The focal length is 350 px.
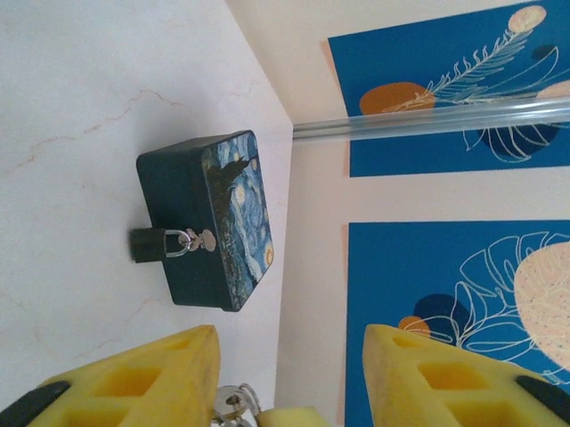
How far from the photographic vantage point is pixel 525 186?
2.343 feet

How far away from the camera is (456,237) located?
0.72 m

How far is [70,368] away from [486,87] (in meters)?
0.81

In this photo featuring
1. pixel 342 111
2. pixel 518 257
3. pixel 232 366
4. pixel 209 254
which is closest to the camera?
pixel 209 254

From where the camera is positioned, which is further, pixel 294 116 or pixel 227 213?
pixel 294 116

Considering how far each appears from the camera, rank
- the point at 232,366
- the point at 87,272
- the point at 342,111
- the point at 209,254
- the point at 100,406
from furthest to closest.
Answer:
the point at 342,111 → the point at 232,366 → the point at 209,254 → the point at 87,272 → the point at 100,406

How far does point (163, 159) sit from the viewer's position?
0.32 metres

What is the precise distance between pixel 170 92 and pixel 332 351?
58.5cm

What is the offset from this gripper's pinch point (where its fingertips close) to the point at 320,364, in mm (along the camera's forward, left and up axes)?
(629, -70, -279)

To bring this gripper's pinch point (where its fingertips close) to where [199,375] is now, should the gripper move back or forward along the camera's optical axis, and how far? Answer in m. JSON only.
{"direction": "back", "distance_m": 0.018}

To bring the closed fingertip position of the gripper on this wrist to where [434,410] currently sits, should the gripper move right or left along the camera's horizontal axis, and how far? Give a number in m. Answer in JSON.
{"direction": "right", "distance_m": 0.022}

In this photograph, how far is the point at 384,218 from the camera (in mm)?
779

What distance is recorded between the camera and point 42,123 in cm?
24.5

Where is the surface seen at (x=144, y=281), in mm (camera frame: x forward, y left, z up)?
(339, 137, -67)

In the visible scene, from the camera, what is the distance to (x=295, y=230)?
0.82 meters

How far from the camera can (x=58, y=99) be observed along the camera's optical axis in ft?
0.84

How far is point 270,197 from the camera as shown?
2.225 feet

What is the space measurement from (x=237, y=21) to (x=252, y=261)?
40.1 cm

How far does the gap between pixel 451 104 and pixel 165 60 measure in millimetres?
630

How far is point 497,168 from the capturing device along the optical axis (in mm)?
740

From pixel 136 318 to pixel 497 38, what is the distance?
68.5cm

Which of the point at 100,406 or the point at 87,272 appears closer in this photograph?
the point at 100,406

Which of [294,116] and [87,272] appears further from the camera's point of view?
[294,116]

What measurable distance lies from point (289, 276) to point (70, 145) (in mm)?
590

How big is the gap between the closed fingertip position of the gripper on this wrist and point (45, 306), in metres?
0.23

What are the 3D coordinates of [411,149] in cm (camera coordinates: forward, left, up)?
(80.7, -29.0, 14.6)

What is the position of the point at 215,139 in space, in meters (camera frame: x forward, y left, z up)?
(0.362, 0.073, 0.076)
